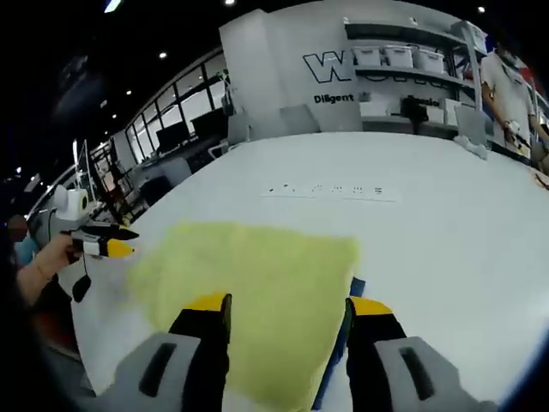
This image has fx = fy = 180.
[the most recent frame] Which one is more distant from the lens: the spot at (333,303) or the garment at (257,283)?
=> garment at (257,283)
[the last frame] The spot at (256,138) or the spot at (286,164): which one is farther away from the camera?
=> spot at (256,138)
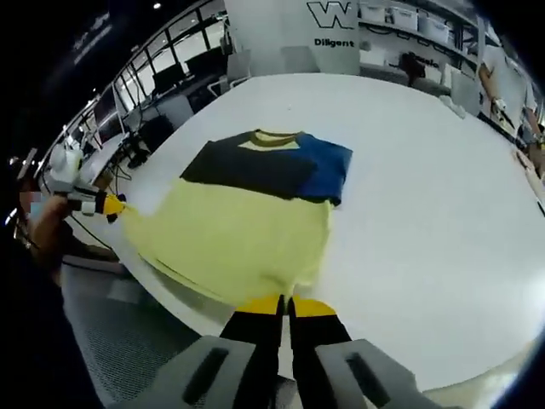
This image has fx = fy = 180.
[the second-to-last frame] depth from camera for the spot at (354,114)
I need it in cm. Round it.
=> 199
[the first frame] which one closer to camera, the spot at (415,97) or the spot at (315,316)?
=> spot at (315,316)
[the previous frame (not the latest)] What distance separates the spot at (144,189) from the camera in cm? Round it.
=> 199
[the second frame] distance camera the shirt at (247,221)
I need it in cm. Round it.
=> 28
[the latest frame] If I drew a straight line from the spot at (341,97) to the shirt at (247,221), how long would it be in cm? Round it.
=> 56
